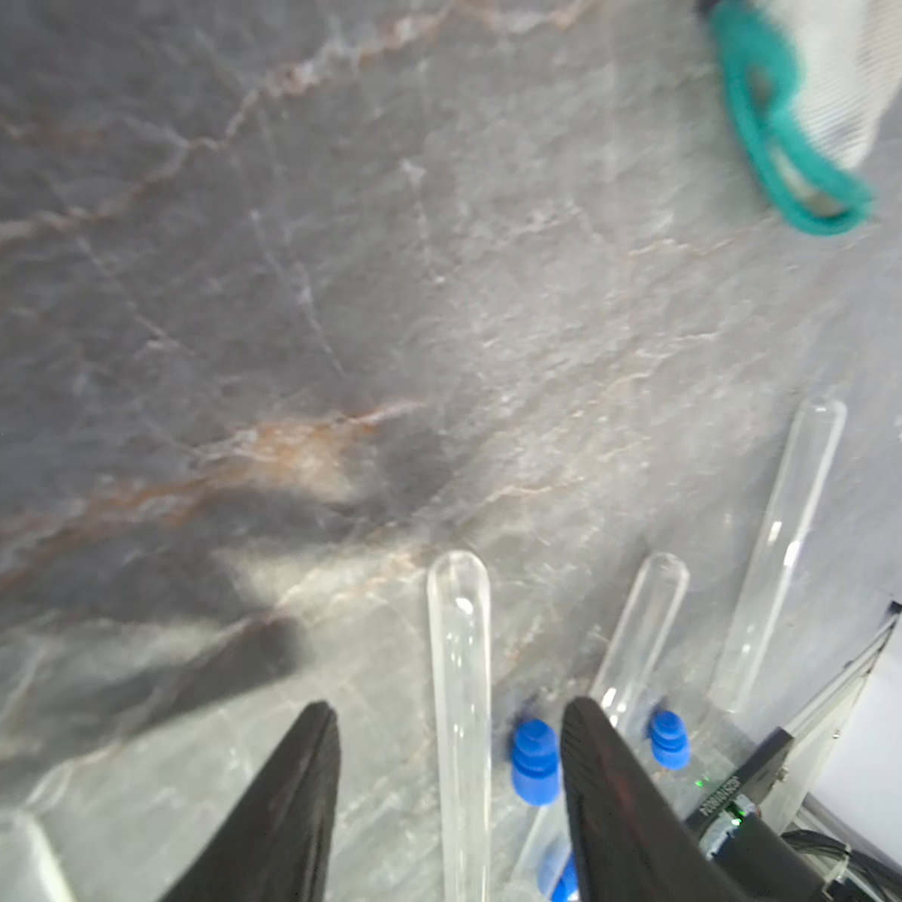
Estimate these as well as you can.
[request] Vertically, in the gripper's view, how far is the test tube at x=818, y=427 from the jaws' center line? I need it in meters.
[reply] 0.010 up
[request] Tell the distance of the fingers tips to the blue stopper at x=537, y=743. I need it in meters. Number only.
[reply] 0.081
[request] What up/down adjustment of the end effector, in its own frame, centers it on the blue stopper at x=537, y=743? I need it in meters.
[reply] 0.063 down
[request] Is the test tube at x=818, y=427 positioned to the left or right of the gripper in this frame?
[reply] right
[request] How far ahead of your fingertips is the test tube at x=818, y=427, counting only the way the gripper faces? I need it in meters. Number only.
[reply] 0.106
